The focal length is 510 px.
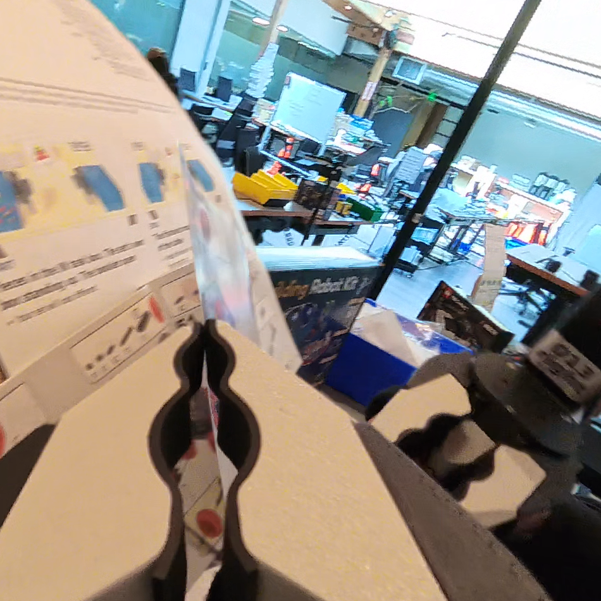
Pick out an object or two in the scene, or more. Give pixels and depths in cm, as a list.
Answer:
- printed building-instruction booklet (69, 254): 21.9 cm

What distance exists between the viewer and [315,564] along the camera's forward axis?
6.6cm

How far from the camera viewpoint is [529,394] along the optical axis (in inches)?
12.70

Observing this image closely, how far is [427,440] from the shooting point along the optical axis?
312 millimetres

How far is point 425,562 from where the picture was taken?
69mm

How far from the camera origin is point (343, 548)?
6.9 cm

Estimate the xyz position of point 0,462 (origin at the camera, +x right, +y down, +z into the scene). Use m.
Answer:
(-0.050, 0.027, 0.075)

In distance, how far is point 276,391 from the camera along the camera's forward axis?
0.10m

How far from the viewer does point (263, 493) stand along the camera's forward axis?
77mm

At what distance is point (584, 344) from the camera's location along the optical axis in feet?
1.01
